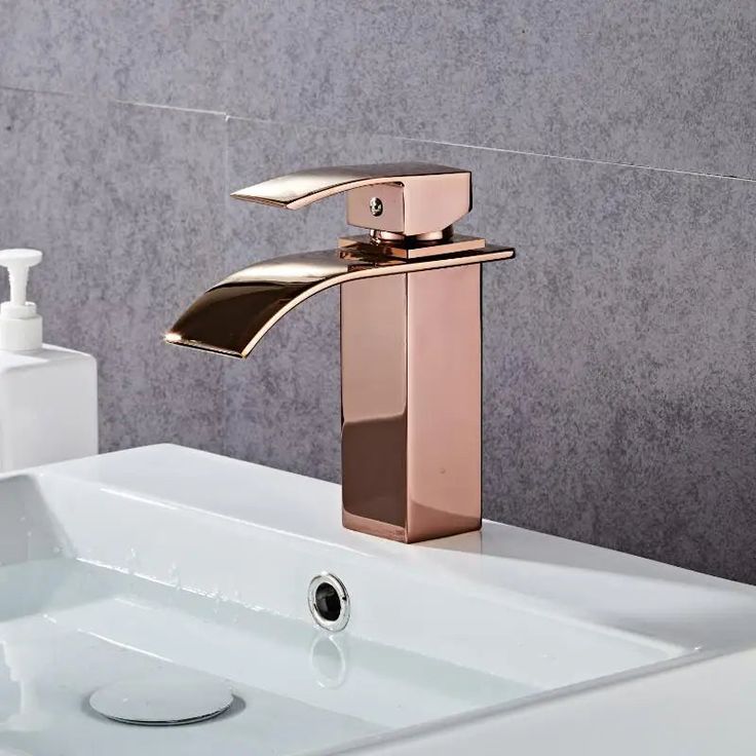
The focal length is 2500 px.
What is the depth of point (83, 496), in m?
1.264
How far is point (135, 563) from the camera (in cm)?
124.8
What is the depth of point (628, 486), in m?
1.258
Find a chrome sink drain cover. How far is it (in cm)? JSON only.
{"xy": [163, 700], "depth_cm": 109.8}
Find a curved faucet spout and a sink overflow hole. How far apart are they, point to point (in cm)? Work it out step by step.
Curved faucet spout: pixel (292, 287), depth ≈ 107.9 cm
Sink overflow hole: pixel (329, 602), depth ≈ 116.8 cm
Difference across the image ≈ 14.5 cm
Depth difference = 116.8 - 107.9 = 8.9 cm
Distance = √(difference across the image² + depth difference²) = √(14.5² + 8.9²) = 17.0 cm
